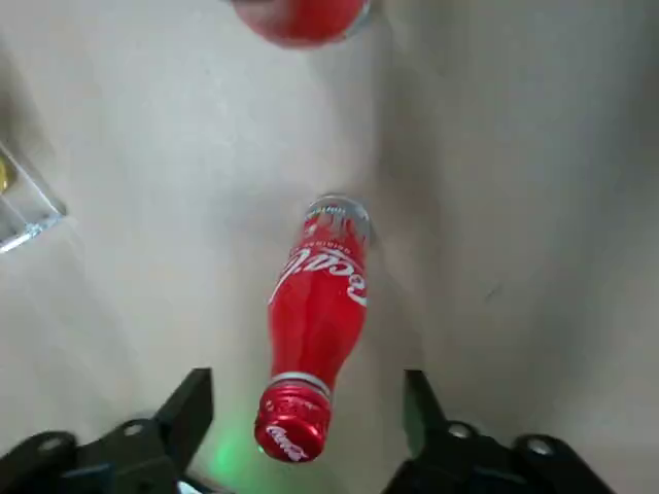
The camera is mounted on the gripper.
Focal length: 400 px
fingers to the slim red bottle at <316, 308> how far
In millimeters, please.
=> roughly 41mm
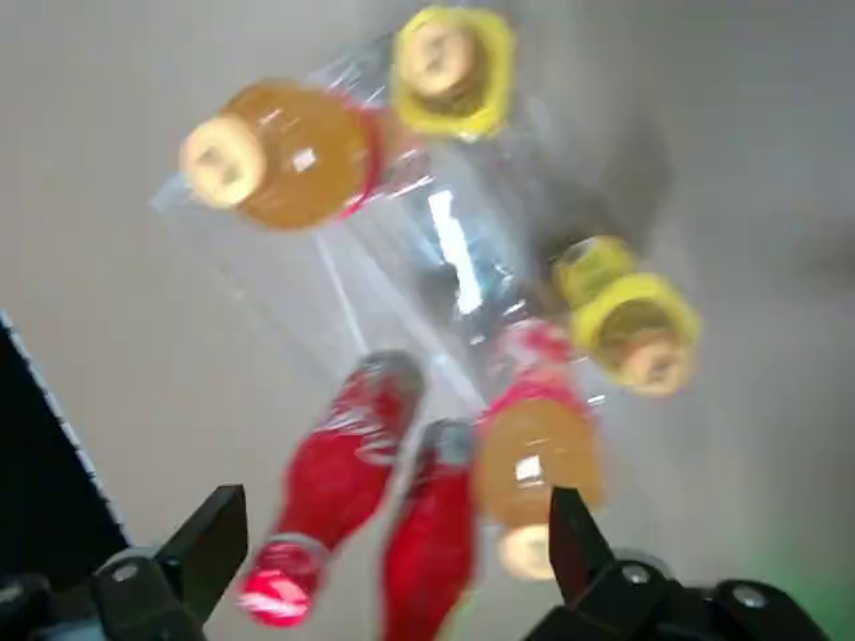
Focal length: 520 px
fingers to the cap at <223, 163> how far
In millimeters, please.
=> roughly 127mm
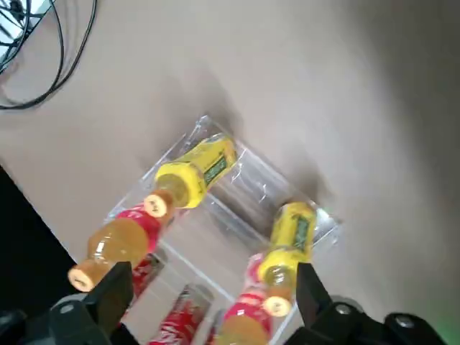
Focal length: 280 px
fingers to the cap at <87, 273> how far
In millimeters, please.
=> roughly 198mm
